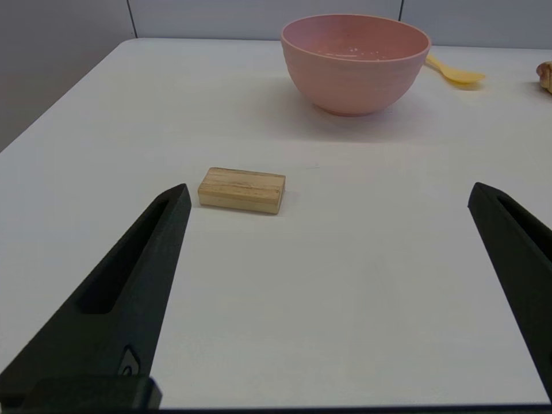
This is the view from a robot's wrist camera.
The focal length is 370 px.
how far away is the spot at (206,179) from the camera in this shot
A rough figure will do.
roughly 29 centimetres
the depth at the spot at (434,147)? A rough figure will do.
roughly 34 centimetres
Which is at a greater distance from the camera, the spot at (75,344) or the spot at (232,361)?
the spot at (232,361)
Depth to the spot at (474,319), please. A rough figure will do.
roughly 20 centimetres
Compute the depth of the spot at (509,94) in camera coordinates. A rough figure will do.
roughly 43 centimetres
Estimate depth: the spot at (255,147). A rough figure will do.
roughly 35 centimetres
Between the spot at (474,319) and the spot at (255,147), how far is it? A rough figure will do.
roughly 23 centimetres
